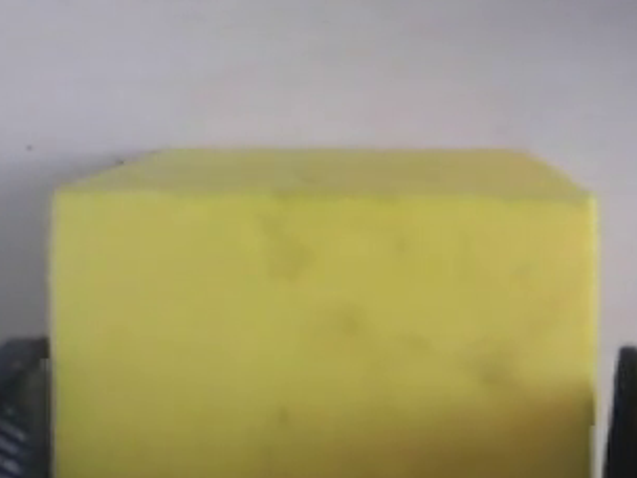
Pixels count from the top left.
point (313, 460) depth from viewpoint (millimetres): 114
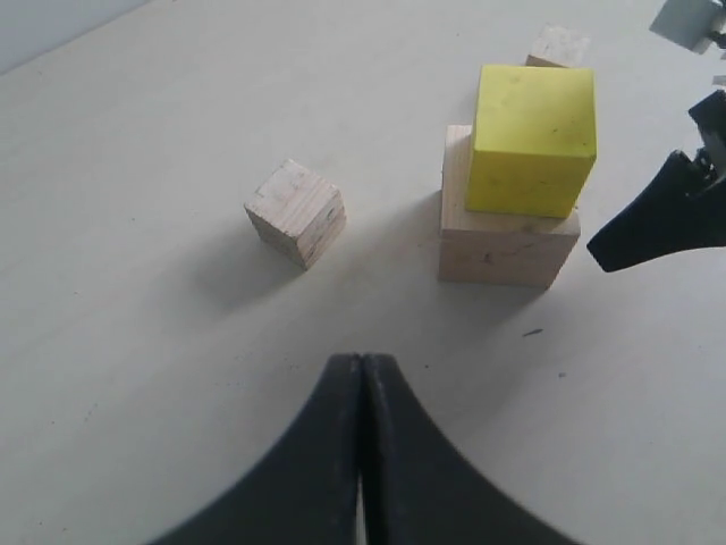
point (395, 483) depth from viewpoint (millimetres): 72
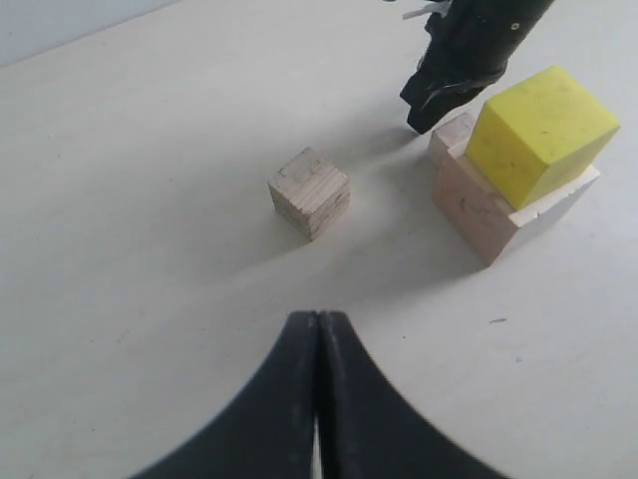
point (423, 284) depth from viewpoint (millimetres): 412
